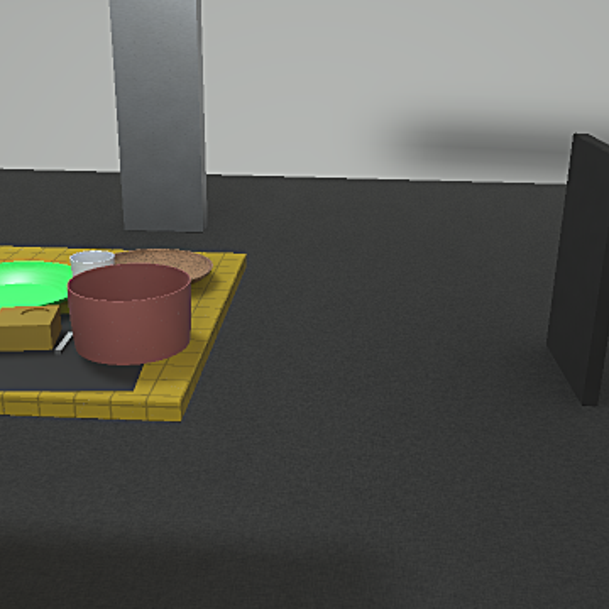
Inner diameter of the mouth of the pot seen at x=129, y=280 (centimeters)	16.8 cm
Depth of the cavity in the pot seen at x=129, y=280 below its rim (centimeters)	8.8 cm
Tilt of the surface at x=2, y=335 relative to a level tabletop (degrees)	89°
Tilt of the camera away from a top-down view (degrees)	70°
